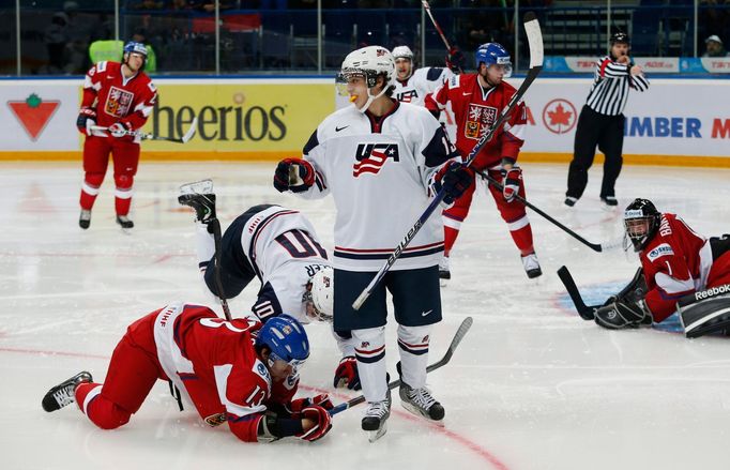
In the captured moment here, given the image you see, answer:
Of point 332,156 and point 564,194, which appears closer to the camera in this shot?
point 332,156

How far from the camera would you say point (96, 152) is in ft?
50.7

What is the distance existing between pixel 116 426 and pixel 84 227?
828 cm

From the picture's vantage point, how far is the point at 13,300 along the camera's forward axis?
11.0 m

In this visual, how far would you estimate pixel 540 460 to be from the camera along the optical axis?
6.59 metres

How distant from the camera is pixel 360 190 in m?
6.82

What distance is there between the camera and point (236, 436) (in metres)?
6.89

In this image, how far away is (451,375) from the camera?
8391mm

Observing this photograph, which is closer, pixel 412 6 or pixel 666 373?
pixel 666 373

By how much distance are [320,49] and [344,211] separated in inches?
659

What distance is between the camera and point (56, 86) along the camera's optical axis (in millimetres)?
23391

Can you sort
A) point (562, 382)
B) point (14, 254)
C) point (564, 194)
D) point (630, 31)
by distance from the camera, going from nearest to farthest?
point (562, 382)
point (14, 254)
point (564, 194)
point (630, 31)

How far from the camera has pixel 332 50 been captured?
2352 centimetres

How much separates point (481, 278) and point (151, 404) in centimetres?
466

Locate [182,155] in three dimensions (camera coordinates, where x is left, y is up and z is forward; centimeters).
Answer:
(182, 79, 2380)

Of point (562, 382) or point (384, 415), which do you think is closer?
point (384, 415)

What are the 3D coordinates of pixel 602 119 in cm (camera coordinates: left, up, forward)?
(-175, 85, 1759)

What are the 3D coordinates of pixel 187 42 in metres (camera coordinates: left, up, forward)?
(1.79, 1.95, 24.06)

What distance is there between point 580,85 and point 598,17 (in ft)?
2.37

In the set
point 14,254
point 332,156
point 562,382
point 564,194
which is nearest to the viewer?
point 332,156

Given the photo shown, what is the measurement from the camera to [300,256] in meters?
7.91

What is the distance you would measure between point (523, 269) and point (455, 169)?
19.0 ft

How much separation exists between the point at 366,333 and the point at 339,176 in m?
0.47
